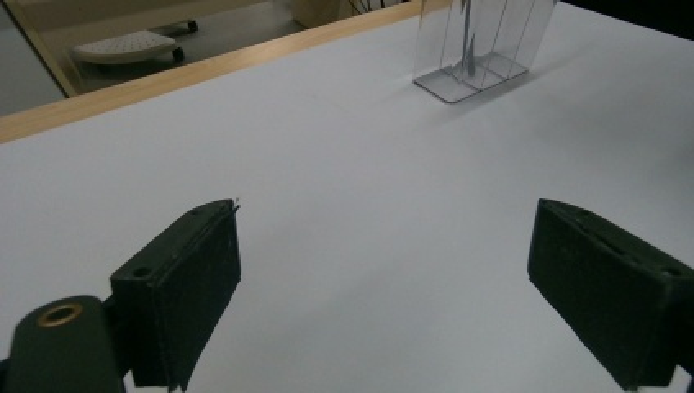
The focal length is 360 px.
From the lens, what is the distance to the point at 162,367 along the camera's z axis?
0.06 metres

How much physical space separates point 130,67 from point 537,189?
1934 mm

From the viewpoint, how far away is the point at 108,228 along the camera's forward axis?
0.24 m

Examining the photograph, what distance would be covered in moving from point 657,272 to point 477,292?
0.510ft

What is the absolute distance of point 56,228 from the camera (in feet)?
0.81

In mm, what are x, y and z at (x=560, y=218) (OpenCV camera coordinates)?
(51, 5, 84)

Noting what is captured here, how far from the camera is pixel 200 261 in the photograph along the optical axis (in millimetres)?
74

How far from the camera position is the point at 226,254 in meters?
0.09

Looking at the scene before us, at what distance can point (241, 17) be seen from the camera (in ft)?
6.79

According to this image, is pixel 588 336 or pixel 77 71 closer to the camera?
pixel 588 336

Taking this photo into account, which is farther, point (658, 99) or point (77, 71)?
point (77, 71)

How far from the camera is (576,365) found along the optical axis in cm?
17.9

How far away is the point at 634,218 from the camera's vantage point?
0.804 feet

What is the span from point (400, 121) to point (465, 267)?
15.8cm

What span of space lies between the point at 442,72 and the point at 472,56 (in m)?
0.03

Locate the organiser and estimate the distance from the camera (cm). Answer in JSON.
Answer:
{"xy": [478, 49], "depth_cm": 31.7}

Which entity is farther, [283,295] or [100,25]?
[100,25]

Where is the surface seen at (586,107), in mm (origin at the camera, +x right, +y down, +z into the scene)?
(231, -86, 340)
